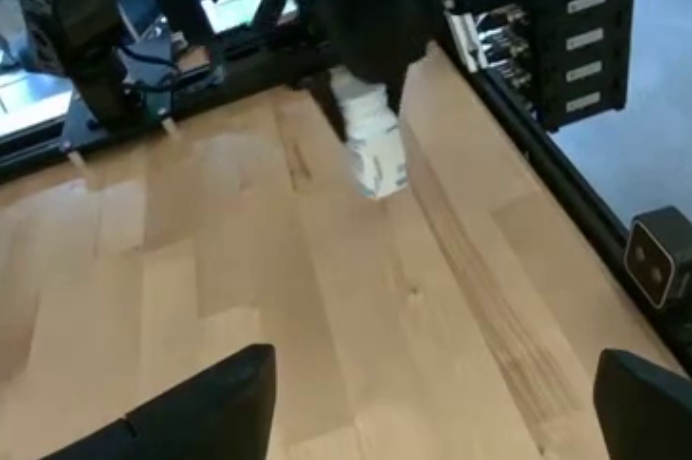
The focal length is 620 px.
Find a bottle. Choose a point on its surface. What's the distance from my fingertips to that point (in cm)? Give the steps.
Where the fingertips would meet: at (439, 379), depth ≈ 11.0 cm
Bottle: at (373, 132), depth ≈ 43.6 cm
Forward = object depth - fingertip depth = 43.6 - 11.0 = 32.6 cm
Right of the fingertips ≈ -1.6 cm
Down from the fingertips ≈ -11.8 cm
Straight-line distance = √(forward² + right² + down²) = √(32.6² + (-1.6)² + (-11.8)²) = 34.7 cm
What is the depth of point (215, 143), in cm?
63.1
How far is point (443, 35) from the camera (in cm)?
65.0
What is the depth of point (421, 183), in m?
0.52
